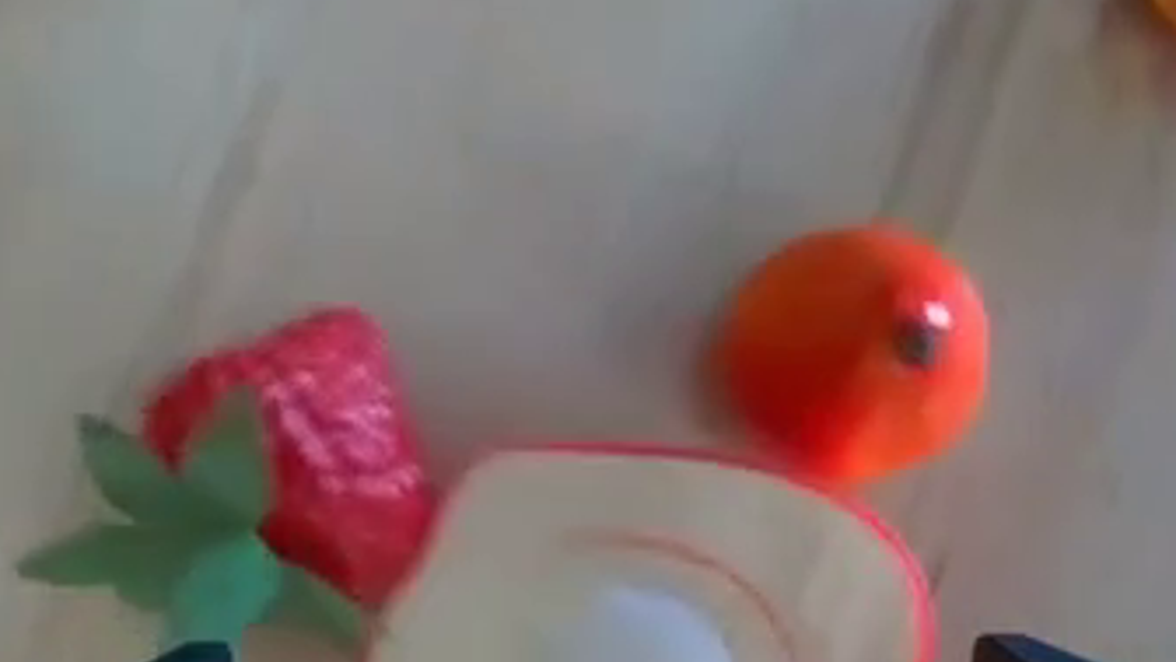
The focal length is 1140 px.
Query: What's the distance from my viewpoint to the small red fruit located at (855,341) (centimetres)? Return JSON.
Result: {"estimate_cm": 12.3}
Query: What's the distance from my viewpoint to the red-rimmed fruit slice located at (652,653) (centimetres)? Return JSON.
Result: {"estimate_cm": 11.4}
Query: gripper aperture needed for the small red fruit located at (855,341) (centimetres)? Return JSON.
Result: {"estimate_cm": 2.9}
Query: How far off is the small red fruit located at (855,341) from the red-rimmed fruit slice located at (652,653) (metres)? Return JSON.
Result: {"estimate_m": 0.041}
